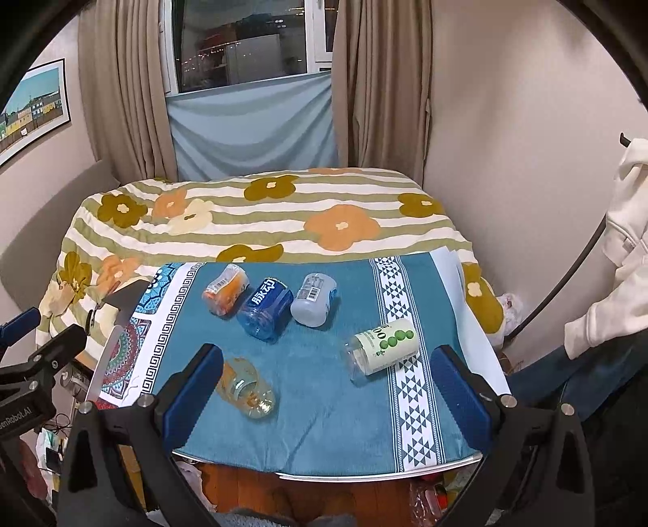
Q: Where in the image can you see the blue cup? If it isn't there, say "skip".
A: column 265, row 308
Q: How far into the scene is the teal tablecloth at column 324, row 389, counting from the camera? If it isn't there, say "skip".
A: Around 0.341 m.
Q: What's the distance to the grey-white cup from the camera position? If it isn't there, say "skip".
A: 0.389 m, roughly.
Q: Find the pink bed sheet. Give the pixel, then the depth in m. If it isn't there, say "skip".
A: skip
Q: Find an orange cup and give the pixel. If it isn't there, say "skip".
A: column 225, row 289
